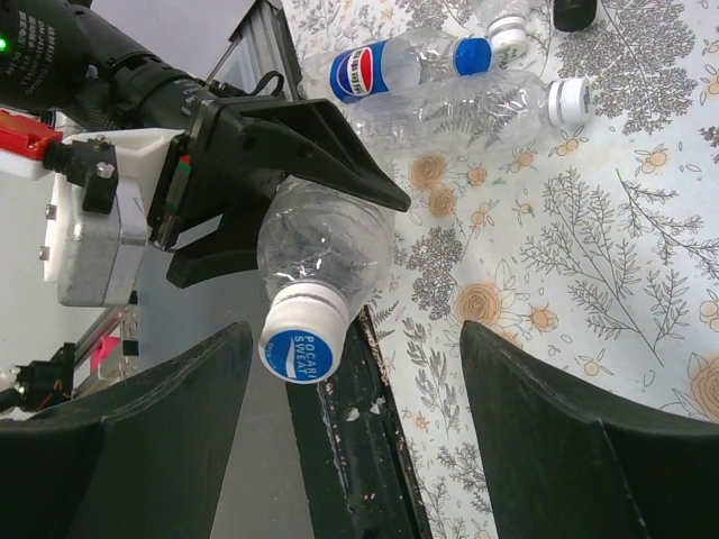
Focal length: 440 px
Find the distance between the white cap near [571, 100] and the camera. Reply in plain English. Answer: It's roughly 11.8 inches from the lens.
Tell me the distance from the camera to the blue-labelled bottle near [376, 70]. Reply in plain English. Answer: It's roughly 16.7 inches from the lens.
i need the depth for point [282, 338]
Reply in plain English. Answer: Approximately 6.0 inches.
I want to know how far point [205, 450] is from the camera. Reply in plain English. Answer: 4.1 inches, roughly.
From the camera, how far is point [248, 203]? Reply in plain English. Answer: The camera is 10.3 inches from point [248, 203].
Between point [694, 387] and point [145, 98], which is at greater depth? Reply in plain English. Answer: Farther: point [694, 387]
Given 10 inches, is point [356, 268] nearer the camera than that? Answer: yes
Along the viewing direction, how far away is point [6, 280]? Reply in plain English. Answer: I'd say 38.6 inches.
